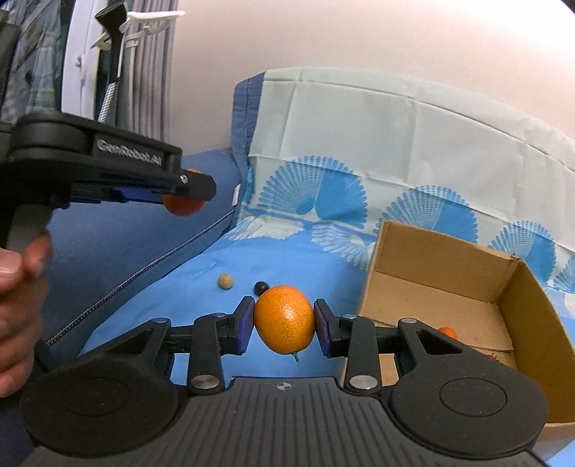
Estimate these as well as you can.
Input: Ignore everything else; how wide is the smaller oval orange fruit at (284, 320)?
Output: 0.033 m.
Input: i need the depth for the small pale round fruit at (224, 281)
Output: 0.435 m.
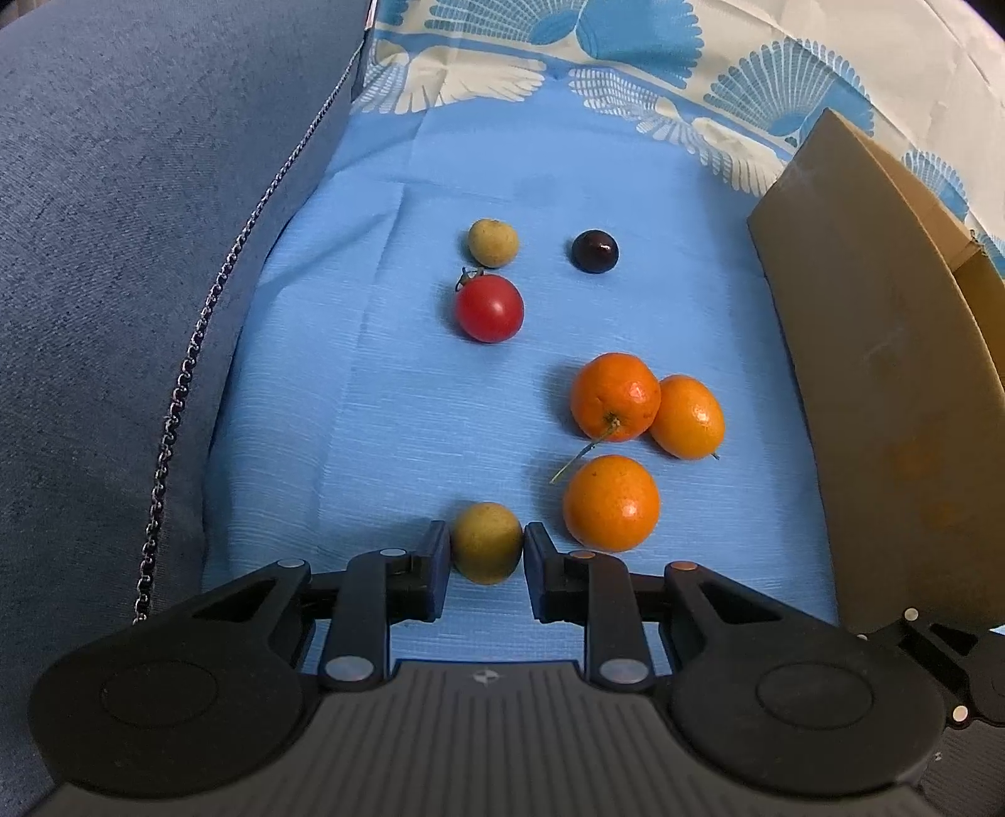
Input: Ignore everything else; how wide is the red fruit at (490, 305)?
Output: 0.031 m.
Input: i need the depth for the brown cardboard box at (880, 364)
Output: 0.190 m.
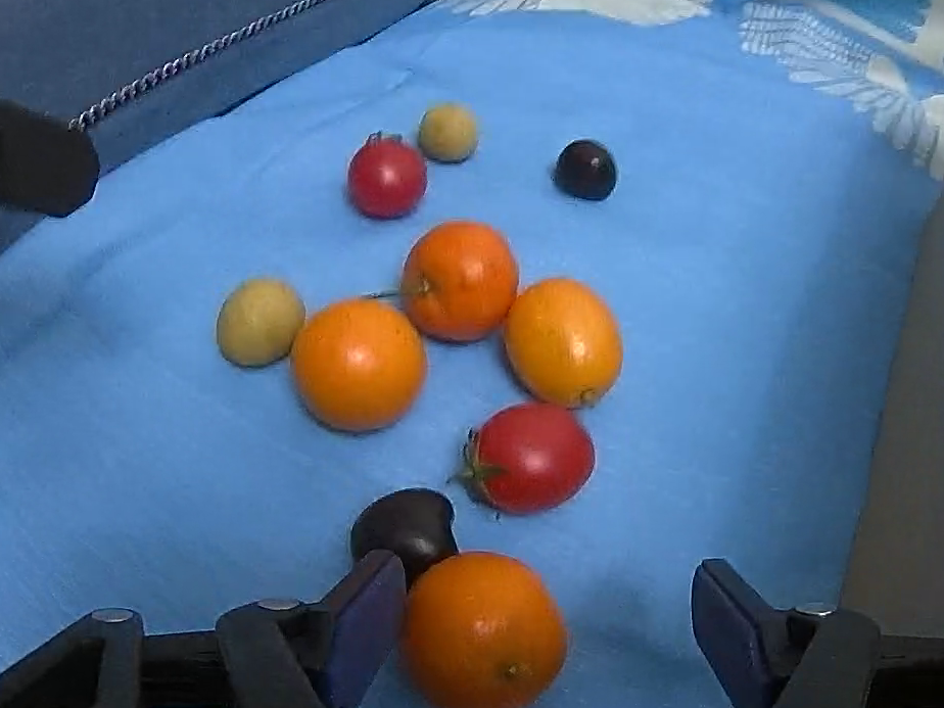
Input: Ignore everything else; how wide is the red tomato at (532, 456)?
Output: 0.034 m.
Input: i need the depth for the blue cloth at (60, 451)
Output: 0.193 m.
